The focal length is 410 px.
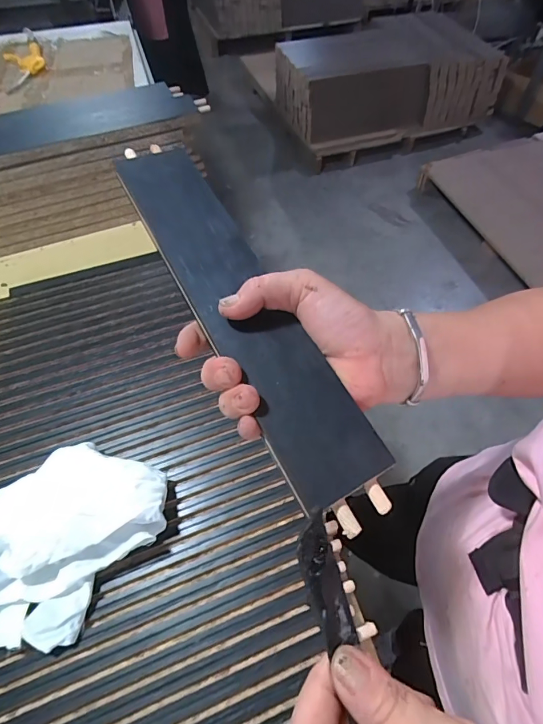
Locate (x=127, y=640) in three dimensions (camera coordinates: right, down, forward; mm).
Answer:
(-102, 200, 324)

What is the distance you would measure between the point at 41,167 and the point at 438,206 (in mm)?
1767

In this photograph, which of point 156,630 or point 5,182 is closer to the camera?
point 156,630

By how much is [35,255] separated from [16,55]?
71.5cm

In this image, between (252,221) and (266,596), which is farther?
(252,221)

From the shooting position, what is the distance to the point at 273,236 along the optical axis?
74.39 inches

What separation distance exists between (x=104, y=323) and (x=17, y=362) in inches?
3.59

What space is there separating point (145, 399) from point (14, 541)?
0.489ft

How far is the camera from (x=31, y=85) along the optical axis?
91.1cm

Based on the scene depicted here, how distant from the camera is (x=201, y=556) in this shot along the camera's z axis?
347 mm

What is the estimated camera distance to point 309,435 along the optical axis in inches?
8.80

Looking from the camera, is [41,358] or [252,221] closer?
[41,358]

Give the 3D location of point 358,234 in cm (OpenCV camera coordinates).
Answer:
(41.5, -60.4, 187.4)

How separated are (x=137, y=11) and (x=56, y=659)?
220.8 centimetres

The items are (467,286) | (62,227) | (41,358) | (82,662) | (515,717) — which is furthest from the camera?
(467,286)

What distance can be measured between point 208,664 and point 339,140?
88.65 inches

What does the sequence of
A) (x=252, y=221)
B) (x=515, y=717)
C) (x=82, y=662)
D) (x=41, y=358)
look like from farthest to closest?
(x=252, y=221) > (x=41, y=358) > (x=82, y=662) > (x=515, y=717)

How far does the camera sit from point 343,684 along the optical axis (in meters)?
0.178

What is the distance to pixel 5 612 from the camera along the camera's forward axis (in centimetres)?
32.8

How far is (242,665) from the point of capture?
310 millimetres

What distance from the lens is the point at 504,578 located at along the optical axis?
0.979 feet

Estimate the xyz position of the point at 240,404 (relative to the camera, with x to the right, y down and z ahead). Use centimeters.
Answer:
(-1.5, 2.1, 22.6)

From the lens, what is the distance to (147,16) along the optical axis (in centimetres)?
171.3
